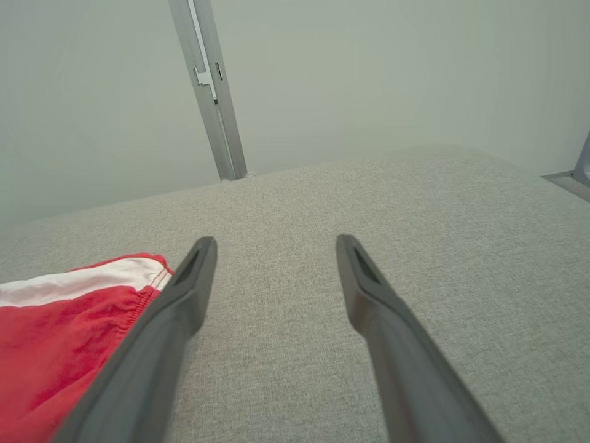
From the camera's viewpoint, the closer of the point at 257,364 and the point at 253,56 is the point at 257,364.
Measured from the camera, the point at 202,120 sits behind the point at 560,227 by 39 centimeters.
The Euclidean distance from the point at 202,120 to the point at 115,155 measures 23 centimeters.
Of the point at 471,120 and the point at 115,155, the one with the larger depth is the point at 471,120.
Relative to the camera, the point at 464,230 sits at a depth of 30 centimeters.
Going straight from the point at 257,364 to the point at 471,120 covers 83 centimeters.
